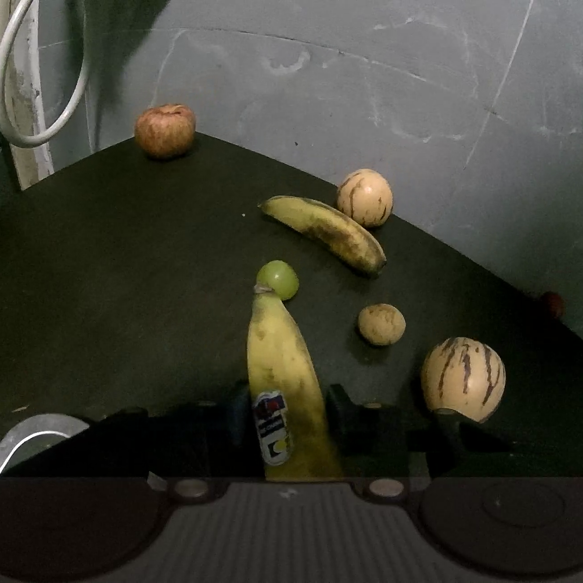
Operator: If a vertical line swept across the image from left to right, which would it hit last: the red fruit at (553, 302) or the striped melon?
Robot: The red fruit
Operator: Does `assert z(the red fruit at (553, 302)) >= z(the striped melon)` pass, with z the distance along the camera's optical axis?
Robot: Yes
Operator: In the camera image, the striped melon is absent from which side of the red fruit at (553, 302): left or right?
Robot: Right
Operator: Cutting a taut straight cable from the camera to each object, which object, the striped melon or the red fruit at (553, 302), gets the longer cable?
Robot: The red fruit
